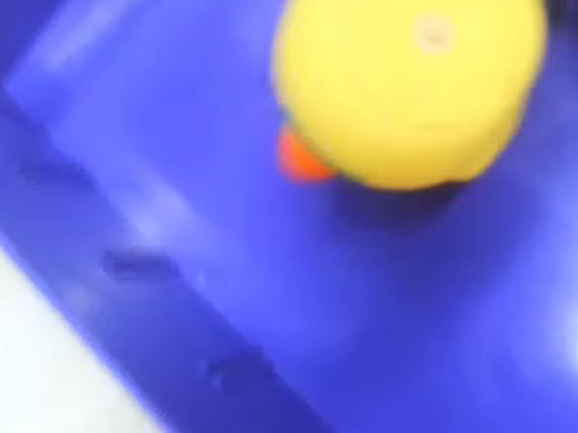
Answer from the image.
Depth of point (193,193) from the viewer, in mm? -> Roughly 221 mm from the viewpoint.
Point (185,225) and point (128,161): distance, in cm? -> Estimated: 3.1 cm.
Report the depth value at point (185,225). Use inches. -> Its depth is about 8.6 in.
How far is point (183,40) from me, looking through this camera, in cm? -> Depth: 23.9 cm.
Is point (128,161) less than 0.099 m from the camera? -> no
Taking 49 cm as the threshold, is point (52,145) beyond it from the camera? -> no
